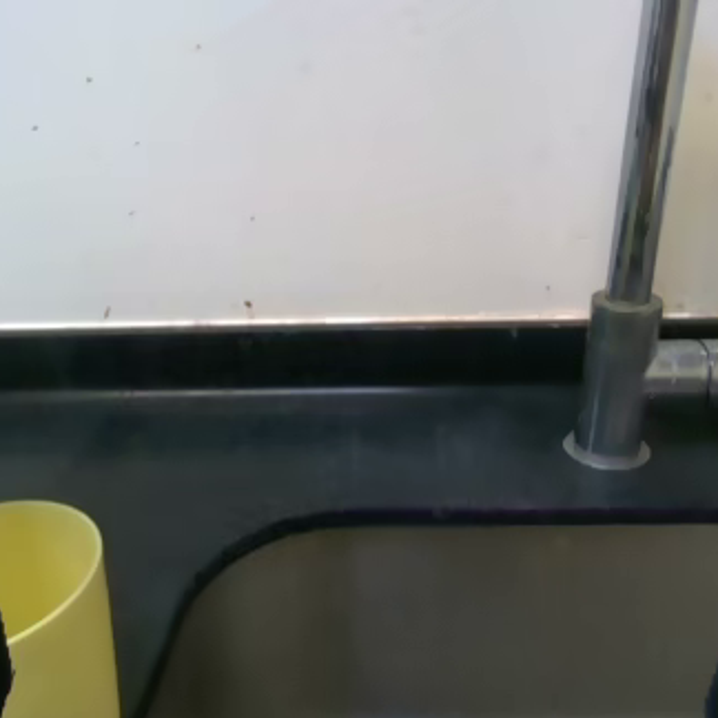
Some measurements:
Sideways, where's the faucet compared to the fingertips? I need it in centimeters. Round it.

It's 14 cm right.

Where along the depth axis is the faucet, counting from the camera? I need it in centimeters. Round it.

That's 37 cm.

